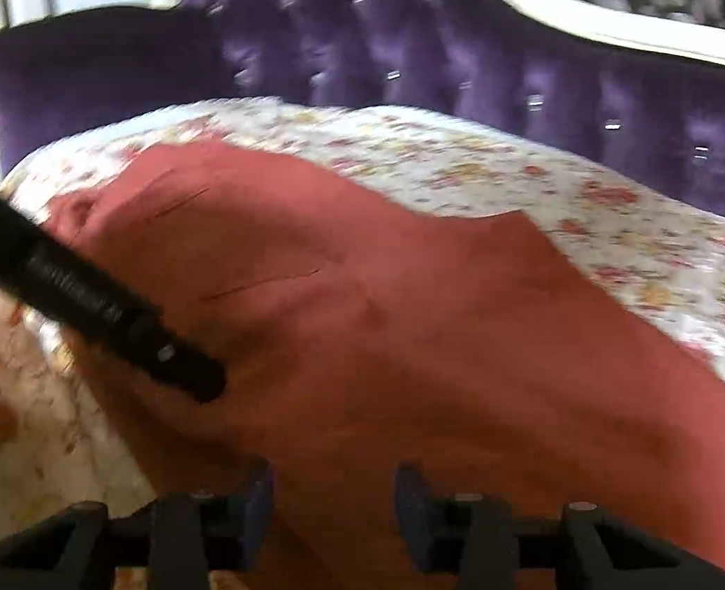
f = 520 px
Prompt: how far between the spot at <434, 138> and the red cloth at pixel <427, 336>
Round it.
Response: around 34 centimetres

Prompt: Where along the depth axis is the spot at <554, 295>, counting from the camera? Round it.
Response: around 24 centimetres

Prompt: What's farther from the viewpoint: the red cloth at pixel <427, 336> or the spot at <121, 532>?
Response: the red cloth at pixel <427, 336>

Prompt: Please report the distance between the lens and the spot at <202, 174>. Round it.
Response: around 37 centimetres

